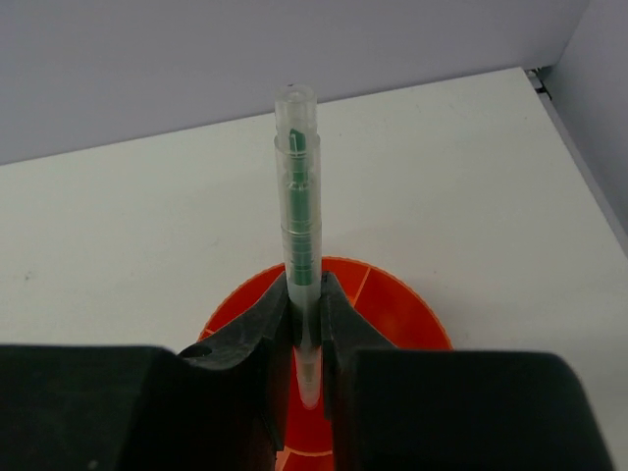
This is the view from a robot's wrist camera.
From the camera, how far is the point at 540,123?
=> 37.7cm
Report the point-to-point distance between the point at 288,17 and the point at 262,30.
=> 2.6cm
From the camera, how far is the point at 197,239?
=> 35.7cm
